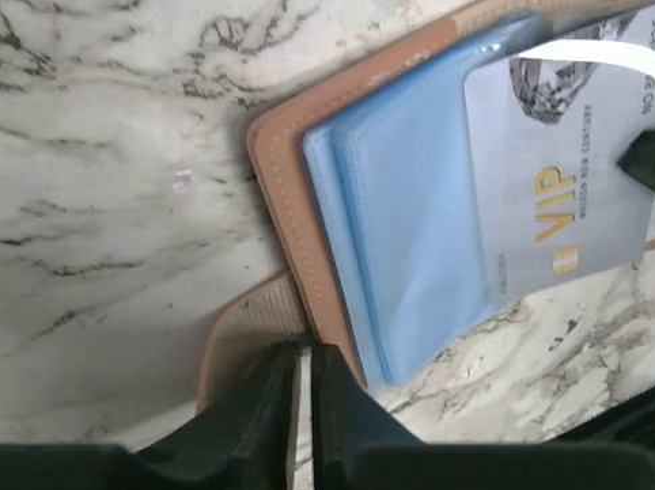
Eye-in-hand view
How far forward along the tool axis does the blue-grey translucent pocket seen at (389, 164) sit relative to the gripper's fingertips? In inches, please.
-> 0.8 inches
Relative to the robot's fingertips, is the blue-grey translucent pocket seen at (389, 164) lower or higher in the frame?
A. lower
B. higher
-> B
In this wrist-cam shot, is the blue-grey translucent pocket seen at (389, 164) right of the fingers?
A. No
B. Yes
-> B
